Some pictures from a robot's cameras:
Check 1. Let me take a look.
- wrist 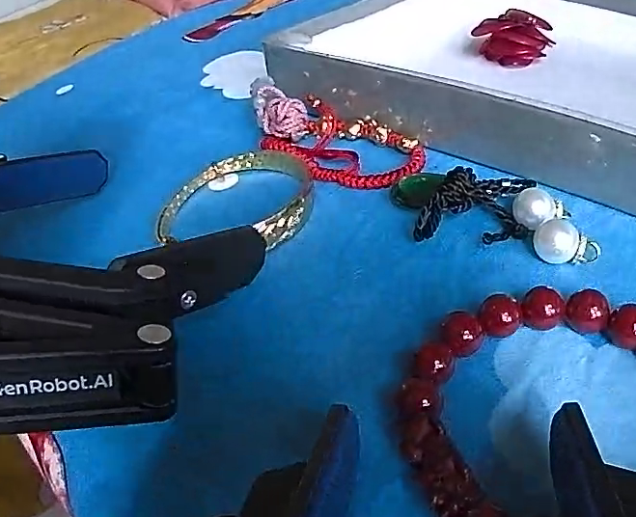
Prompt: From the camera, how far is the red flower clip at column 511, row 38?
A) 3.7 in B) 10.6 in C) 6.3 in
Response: B

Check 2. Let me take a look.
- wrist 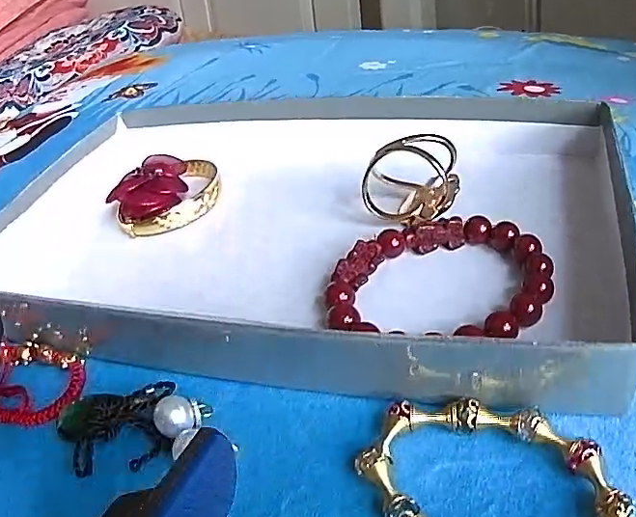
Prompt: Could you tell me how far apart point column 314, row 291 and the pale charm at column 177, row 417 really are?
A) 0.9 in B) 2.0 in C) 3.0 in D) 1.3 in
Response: C

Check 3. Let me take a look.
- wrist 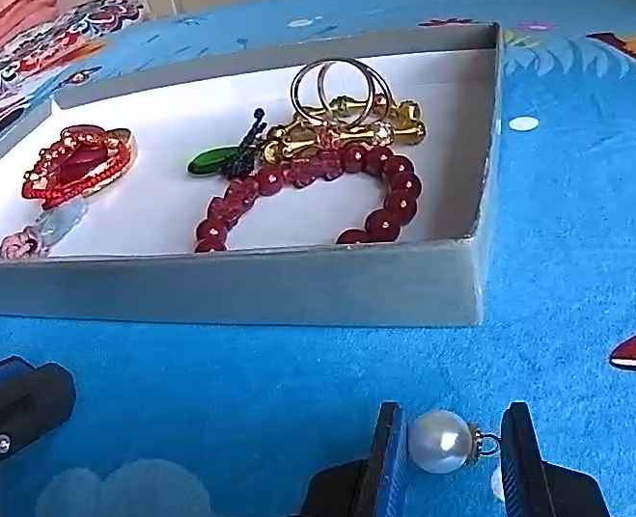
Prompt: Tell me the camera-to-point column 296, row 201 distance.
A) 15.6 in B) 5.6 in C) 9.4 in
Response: C

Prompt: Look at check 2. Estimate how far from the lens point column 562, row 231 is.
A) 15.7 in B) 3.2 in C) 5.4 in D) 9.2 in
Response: D

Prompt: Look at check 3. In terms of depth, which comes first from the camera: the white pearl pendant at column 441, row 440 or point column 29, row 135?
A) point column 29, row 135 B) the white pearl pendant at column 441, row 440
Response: B

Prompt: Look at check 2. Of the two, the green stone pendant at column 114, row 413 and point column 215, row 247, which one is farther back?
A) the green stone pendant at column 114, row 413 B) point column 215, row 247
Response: B

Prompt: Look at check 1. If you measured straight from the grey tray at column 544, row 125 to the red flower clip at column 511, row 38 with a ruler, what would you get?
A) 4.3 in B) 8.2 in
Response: A

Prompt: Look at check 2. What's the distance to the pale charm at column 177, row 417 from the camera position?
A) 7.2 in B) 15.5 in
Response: A

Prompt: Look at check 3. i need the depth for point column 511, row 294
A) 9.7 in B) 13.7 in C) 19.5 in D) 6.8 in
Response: D

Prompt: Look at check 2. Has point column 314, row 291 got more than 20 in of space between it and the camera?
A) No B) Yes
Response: A

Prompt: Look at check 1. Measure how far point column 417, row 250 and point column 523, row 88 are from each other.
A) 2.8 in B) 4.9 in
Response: B

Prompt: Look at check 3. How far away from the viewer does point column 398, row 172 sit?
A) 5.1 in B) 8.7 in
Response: B

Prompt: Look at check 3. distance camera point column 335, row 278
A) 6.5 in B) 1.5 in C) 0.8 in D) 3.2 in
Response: A

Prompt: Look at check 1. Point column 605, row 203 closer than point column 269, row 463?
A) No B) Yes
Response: A

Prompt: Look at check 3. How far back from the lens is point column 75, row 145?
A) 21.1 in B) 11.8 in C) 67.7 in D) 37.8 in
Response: B

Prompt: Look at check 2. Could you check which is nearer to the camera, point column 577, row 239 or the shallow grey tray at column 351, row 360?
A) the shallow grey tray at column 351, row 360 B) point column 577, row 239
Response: A

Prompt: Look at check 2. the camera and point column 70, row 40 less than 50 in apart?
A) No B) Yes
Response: B

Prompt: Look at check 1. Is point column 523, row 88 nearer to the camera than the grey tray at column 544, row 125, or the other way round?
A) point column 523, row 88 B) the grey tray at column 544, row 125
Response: B

